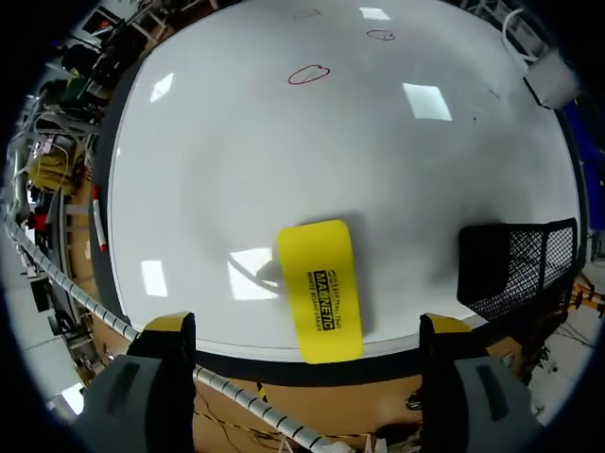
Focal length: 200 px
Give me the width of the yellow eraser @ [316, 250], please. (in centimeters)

4.7 cm

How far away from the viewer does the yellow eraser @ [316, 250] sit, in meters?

0.131 m

